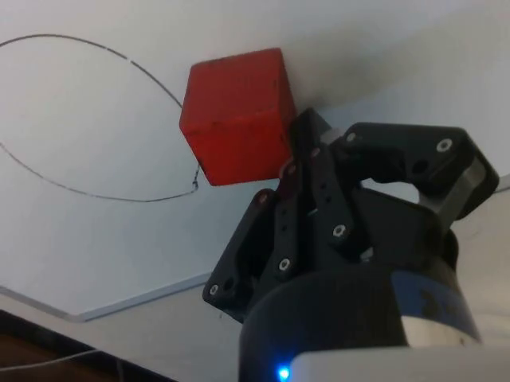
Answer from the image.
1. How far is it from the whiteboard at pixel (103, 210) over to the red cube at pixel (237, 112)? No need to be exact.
0.21 meters
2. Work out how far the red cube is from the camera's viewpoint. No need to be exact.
0.22 meters
